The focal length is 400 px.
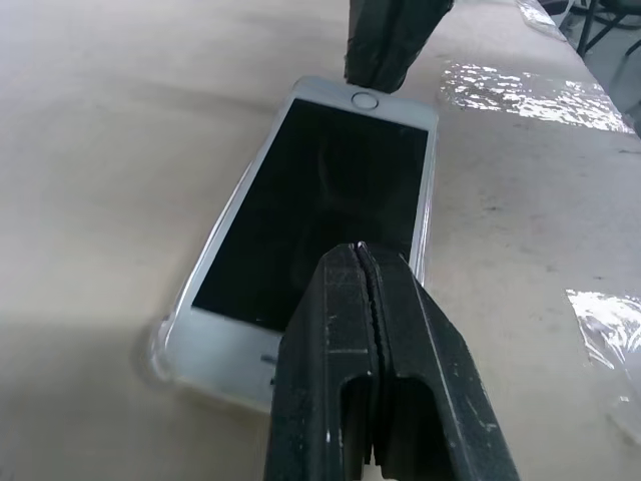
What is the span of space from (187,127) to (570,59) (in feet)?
0.69

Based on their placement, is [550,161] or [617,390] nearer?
[617,390]

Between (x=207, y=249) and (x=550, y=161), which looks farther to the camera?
(x=550, y=161)

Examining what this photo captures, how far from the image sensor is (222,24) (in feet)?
0.63

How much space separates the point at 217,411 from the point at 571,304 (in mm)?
99

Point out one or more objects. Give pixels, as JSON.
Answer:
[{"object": "clear plastic phone case", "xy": [175, 347]}, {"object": "white smartphone", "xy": [327, 189]}]

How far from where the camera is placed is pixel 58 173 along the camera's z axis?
12.0 cm

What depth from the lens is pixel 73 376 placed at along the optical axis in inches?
3.27

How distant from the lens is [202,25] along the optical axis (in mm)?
190

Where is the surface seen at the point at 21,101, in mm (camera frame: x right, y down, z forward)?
(-106, -50, 139)

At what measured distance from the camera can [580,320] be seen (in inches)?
4.25

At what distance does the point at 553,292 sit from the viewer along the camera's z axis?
11.3cm

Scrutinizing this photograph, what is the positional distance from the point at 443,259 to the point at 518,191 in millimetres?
47

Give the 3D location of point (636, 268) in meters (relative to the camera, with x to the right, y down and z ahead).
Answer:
(0.099, 0.009, 0.122)

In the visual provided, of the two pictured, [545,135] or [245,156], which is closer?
[245,156]

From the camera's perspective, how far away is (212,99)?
0.500 ft

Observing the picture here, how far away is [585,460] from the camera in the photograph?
84mm

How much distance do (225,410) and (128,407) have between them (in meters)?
0.02
